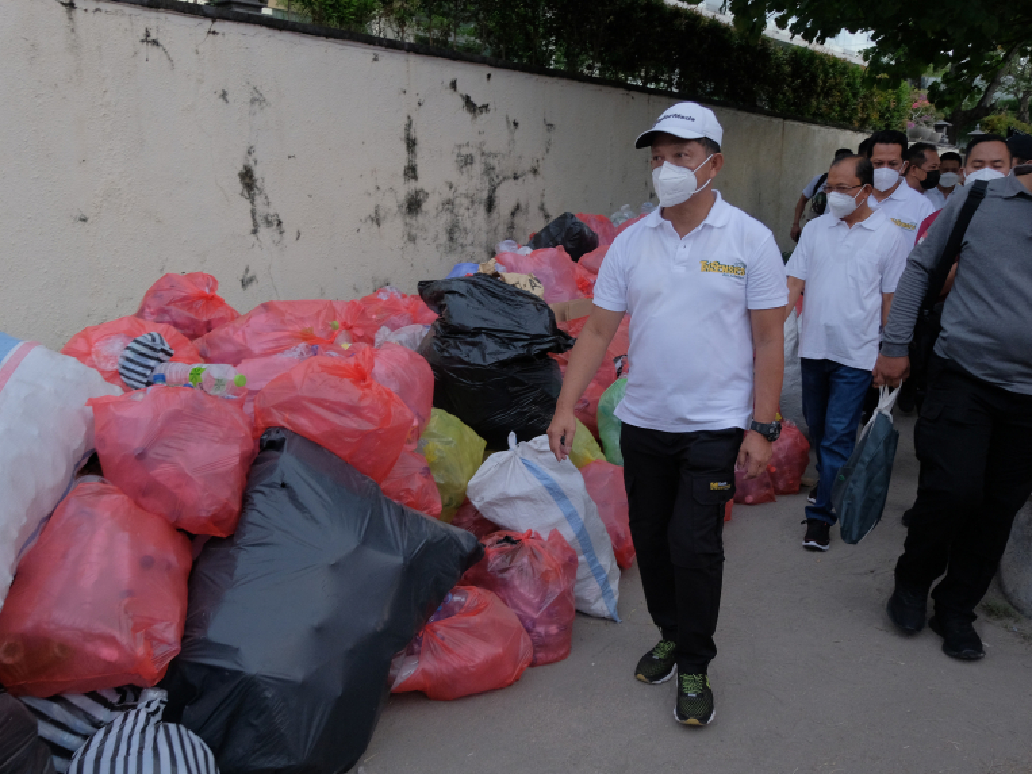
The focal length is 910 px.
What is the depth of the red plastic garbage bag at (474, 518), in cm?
362.5
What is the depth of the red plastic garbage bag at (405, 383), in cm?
353.8
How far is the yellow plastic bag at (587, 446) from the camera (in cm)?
399.1
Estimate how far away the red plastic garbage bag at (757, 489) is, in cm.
463.3
